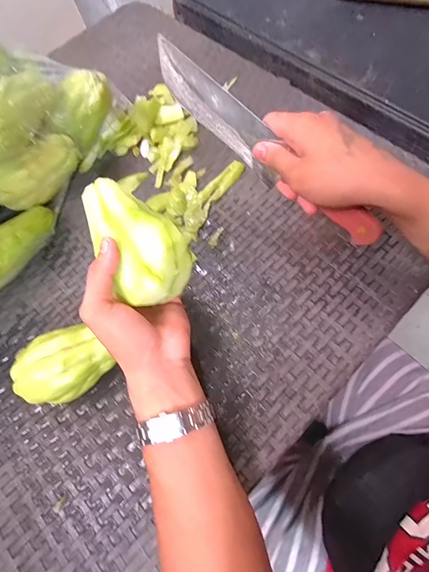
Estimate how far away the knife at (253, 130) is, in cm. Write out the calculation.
Edge pixels: (159, 61), (371, 243)
Actual size across the line of sight ≈ 28.8 cm
Apparent size = √((371 − 159)² + (243 − 61)²) = 279 px
Focal length ≈ 330 px
Distance from the camera = focal length × actual size ÷ apparent size = 330 × 28.8 ÷ 279 = 34.1 cm
